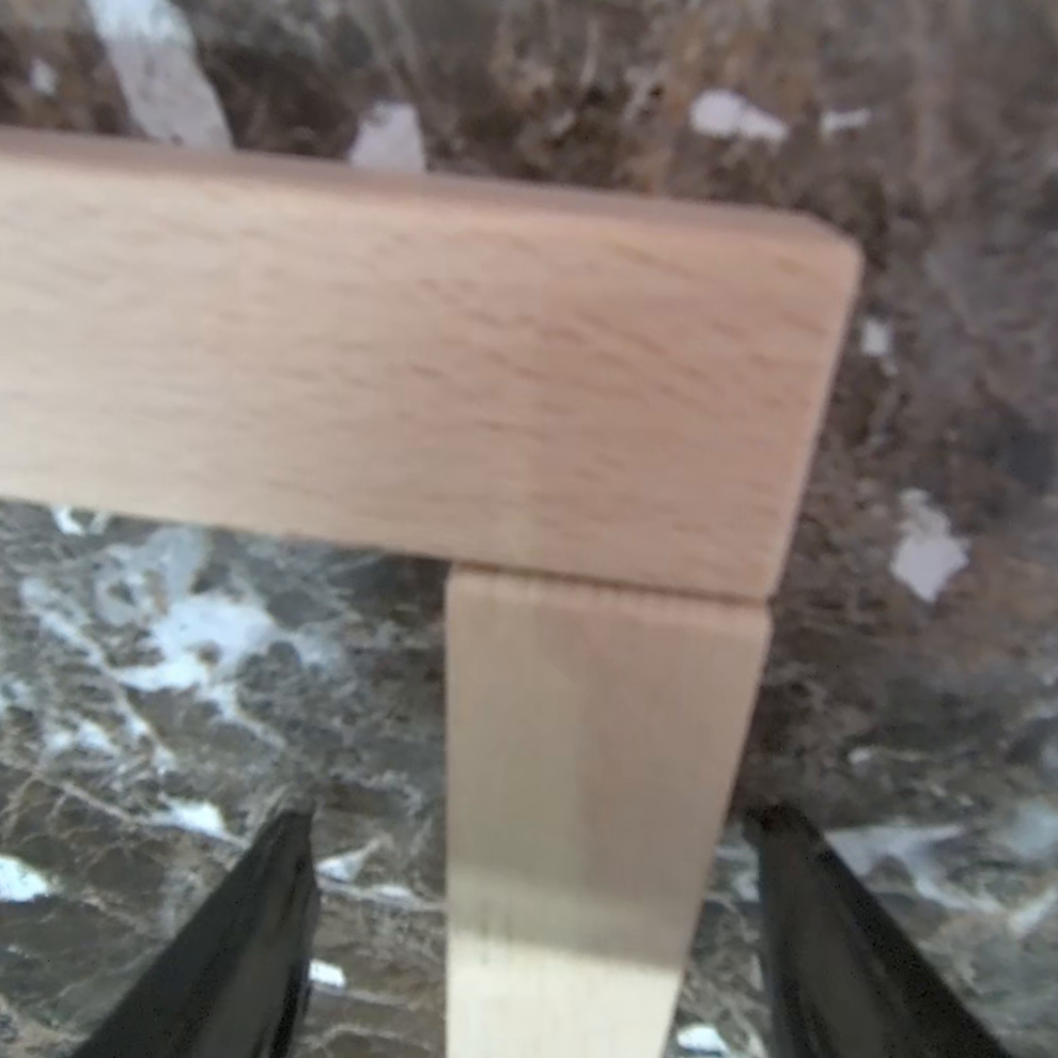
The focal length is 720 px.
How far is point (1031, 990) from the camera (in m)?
0.104
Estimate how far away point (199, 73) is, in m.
0.064
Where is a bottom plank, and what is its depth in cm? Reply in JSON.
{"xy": [602, 681], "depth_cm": 6.9}
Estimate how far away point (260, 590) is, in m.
0.088
